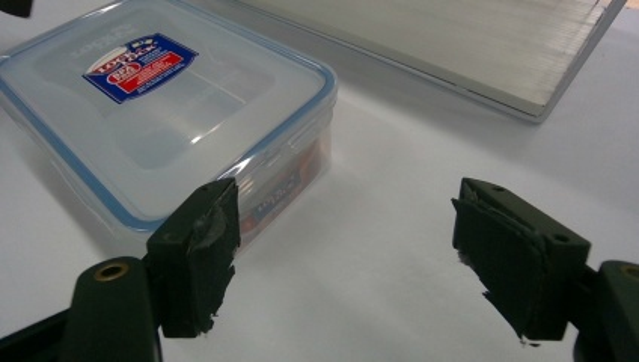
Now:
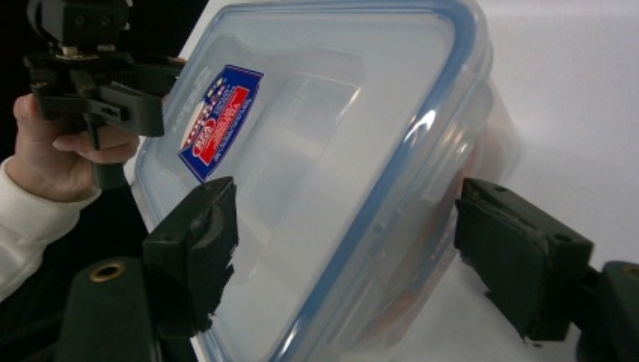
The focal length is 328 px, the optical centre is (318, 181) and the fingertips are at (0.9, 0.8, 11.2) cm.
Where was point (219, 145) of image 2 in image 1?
[144, 83]
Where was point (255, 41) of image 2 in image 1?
[191, 31]
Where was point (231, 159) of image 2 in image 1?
[157, 95]
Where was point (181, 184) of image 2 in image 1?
[83, 99]
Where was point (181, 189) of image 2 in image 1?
[84, 103]
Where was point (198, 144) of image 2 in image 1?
[115, 75]
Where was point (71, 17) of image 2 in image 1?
out of view
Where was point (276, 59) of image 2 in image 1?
[211, 50]
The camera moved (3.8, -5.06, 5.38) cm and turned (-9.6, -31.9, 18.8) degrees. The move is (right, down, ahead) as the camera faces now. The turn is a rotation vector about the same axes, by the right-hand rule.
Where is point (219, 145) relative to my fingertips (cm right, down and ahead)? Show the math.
In image 1: (144, 83)
Lens distortion: small
With the camera's turn undone = (144, 83) rotated by (9.6, 31.9, -18.8) degrees = (307, 67)
Disparity in x = 307 − 219 = 88 px
Pixels from centre = 307 − 318 = -11 px
Depth = (focal length × move right − pixels from centre × move ahead) / disparity = (328 × 3.8 − (-11) × 5.38) / 88 = (1246.4 − (-59.18)) / 88 = 1305.58 / 88 = 14.8 cm
Right of the camera = (x − centre x) × depth / focal length = (219 − 318) × 14.8 / 328 = -4.5 cm
Down from the camera = (y − centre y) × depth / focal length = (145 − 181) × 14.8 / 328 = -1.6 cm
From the fingertips = (right, down, depth) − fingertips = (-4.5, -1.6, 14.8) − (0.9, 0.8, 11.2) = (-5.4, -2.4, 3.6) cm
Between the fingers? no
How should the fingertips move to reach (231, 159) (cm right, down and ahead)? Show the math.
In image 1: (157, 95)
Lens distortion: small
With the camera's turn undone = (157, 95) rotated by (9.6, 31.9, -18.8) degrees = (320, 72)
Disparity in x = 320 − 231 = 89 px
Pixels from centre = 320 − 318 = 2 px
Depth = (focal length × move right − pixels from centre × move ahead) / disparity = (328 × 3.8 − 2 × 5.38) / 89 = (1246.4 − 10.76) / 89 = 1235.64 / 89 = 13.9 cm
Right of the camera = (x − centre x) × depth / focal length = (231 − 318) × 13.9 / 328 = -3.7 cm
Down from the camera = (y − centre y) × depth / focal length = (159 − 181) × 13.9 / 328 = -0.9 cm
From the fingertips = (right, down, depth) − fingertips = (-3.7, -0.9, 13.9) − (0.9, 0.8, 11.2) = (-4.6, -1.7, 2.7) cm
Between the fingers? no
